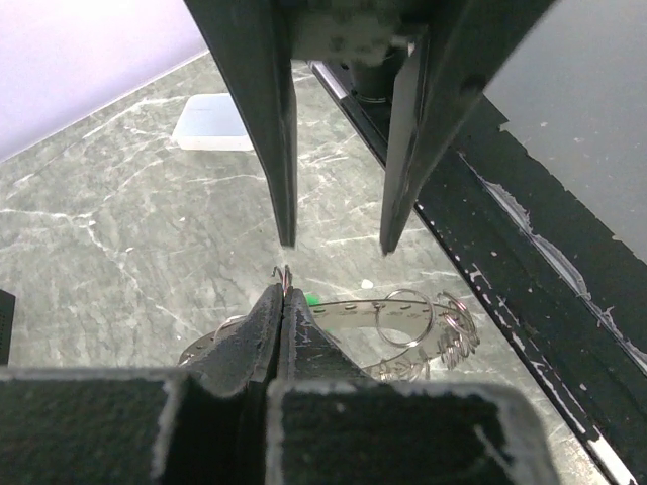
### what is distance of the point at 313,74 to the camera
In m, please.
0.538 m.

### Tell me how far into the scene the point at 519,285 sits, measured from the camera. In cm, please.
35.9 cm.

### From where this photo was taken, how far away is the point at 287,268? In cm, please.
39.1 cm.

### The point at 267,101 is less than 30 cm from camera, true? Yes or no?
Yes.

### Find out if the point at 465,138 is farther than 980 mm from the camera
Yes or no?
No.

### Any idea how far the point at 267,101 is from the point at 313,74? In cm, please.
43.6 cm.

